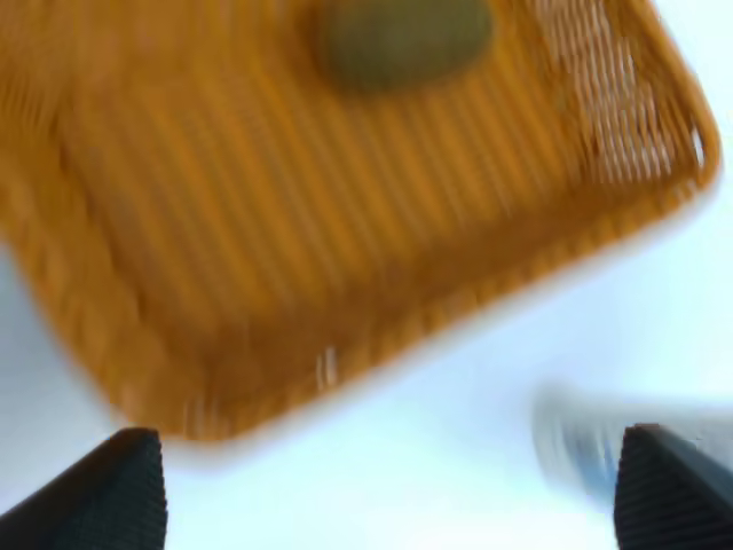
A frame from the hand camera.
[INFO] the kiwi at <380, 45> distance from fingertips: 0.23m
